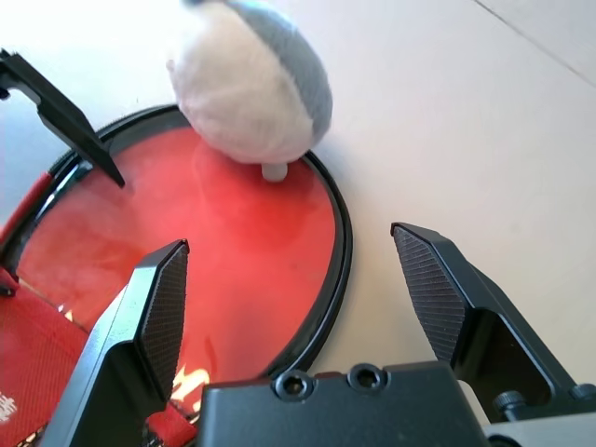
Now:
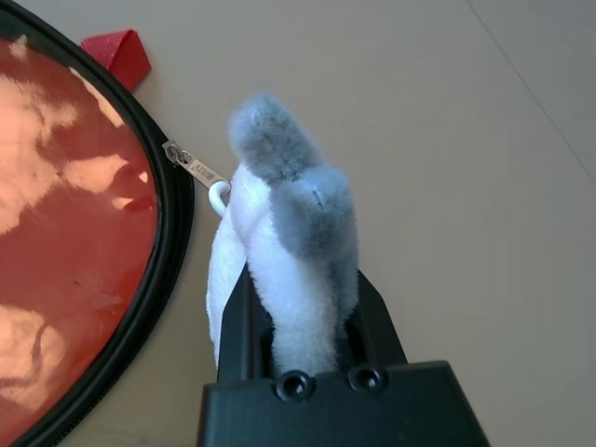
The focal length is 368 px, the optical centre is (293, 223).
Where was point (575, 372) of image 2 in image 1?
out of view
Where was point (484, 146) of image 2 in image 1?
out of view
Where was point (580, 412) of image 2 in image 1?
out of view
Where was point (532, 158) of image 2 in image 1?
out of view
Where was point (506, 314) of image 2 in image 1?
out of view
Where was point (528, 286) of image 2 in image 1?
out of view
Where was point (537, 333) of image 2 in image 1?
out of view
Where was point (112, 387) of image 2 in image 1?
hidden
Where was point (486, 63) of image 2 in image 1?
out of view
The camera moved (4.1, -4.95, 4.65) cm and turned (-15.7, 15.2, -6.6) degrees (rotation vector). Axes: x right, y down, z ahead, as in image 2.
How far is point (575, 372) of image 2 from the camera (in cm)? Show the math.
Same point in image 1: out of view, so can't triangulate
Depth ~ 26.8 cm
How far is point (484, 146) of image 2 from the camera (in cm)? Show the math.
Same point in image 1: out of view, so can't triangulate
Depth ~ 25.6 cm
